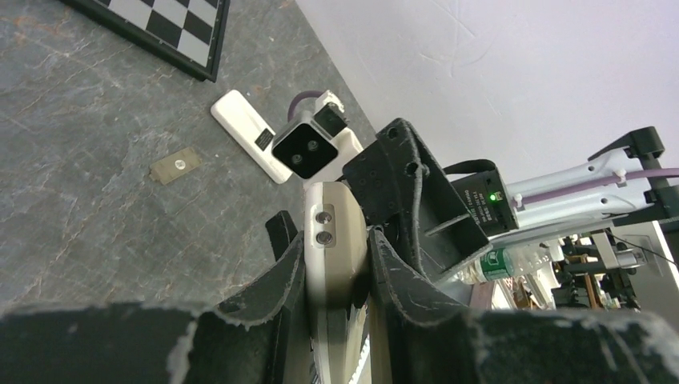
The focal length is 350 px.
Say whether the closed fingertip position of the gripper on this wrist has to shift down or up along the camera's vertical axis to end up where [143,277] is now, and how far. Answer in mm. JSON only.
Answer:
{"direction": "down", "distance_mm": 58}

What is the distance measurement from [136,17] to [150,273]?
272mm

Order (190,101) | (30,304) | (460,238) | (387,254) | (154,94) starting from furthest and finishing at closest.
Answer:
1. (190,101)
2. (154,94)
3. (30,304)
4. (460,238)
5. (387,254)

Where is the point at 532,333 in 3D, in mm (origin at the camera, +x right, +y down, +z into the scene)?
(18, 13, 32)

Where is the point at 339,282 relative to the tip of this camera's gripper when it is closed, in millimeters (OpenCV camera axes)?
(0, 9, -43)

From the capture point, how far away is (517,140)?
27.44 inches

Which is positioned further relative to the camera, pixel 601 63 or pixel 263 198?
pixel 601 63

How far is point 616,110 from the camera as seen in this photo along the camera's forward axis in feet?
2.005

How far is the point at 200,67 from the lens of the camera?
0.413m

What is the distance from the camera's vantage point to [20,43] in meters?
0.297

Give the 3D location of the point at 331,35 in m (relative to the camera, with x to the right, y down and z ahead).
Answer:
(-0.027, -0.326, 0.715)

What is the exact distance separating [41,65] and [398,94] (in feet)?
1.913

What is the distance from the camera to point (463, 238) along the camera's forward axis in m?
0.207

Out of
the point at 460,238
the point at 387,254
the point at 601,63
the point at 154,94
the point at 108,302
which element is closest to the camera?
the point at 387,254

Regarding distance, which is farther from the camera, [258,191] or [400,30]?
[400,30]

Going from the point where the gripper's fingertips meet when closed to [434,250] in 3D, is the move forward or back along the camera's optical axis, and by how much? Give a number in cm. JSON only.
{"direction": "forward", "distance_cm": 2.9}

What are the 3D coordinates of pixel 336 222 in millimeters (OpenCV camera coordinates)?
(-3, 10, 115)

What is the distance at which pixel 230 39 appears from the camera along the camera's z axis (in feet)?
1.633

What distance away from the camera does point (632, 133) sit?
0.357 metres

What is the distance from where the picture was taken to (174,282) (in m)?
0.332

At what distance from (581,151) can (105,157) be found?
768 millimetres

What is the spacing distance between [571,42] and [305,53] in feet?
1.521

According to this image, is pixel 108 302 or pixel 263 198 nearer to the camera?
pixel 108 302

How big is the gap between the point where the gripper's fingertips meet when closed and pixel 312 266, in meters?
0.044

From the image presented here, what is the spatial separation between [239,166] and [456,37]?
1.555 ft

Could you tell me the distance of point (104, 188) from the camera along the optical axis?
31.1 cm

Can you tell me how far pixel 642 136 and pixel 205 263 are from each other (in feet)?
1.554
